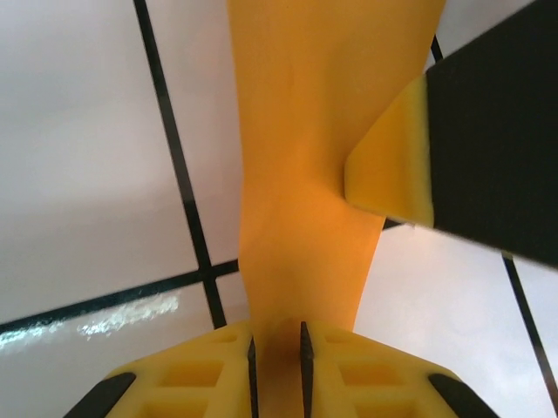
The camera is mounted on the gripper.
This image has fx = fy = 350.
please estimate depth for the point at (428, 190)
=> About 0.074 metres.
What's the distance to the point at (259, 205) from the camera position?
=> About 0.104 metres.
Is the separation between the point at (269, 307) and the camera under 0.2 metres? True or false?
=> True.
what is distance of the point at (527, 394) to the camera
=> About 0.113 metres.
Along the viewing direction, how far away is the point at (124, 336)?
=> About 0.096 metres.
